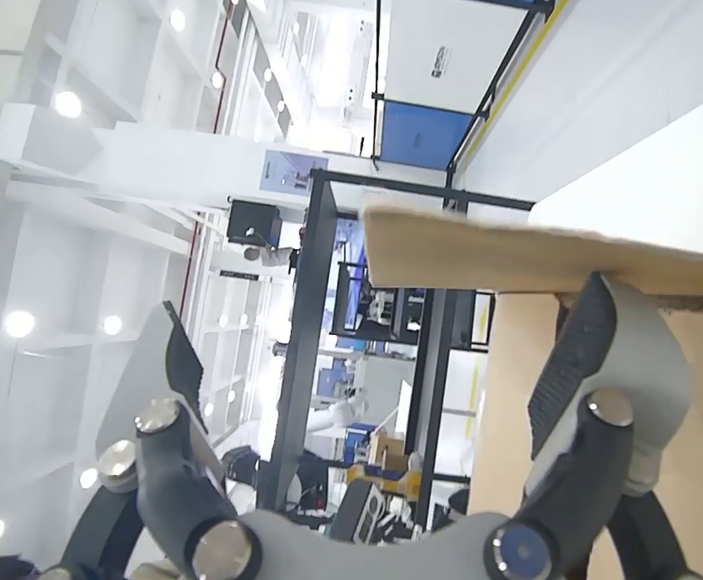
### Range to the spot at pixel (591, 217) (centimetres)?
50.6 centimetres

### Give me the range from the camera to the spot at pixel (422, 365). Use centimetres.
118.7 centimetres

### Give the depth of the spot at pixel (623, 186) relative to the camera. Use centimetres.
43.9 centimetres

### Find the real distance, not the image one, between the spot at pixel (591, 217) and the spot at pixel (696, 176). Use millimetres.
189 millimetres

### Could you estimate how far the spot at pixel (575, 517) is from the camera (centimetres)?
6.1 centimetres

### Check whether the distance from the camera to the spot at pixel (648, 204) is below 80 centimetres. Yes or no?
yes

